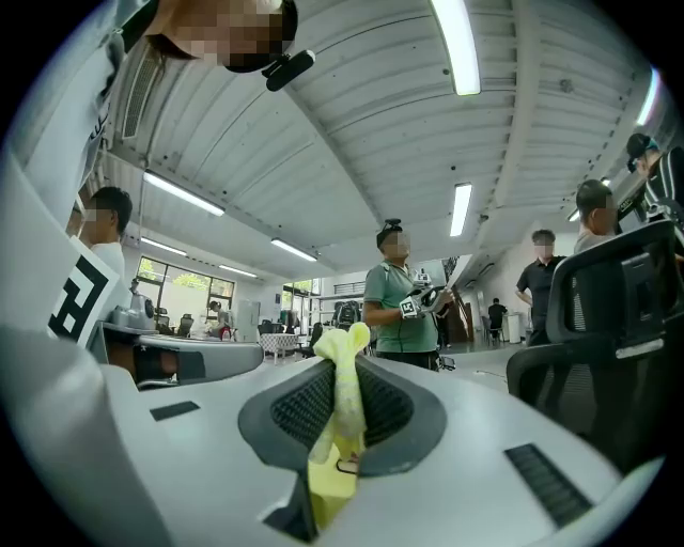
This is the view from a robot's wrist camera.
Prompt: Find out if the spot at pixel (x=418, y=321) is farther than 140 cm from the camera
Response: No

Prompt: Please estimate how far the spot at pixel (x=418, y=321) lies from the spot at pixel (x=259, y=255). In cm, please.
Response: Roughly 431.2 cm

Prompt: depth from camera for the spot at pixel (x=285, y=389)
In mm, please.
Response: Roughly 61 mm

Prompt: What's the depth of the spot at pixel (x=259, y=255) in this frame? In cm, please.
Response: Roughly 408.3 cm

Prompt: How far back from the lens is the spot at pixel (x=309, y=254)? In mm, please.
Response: Roughly 3636 mm

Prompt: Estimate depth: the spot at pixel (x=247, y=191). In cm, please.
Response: Roughly 217.7 cm

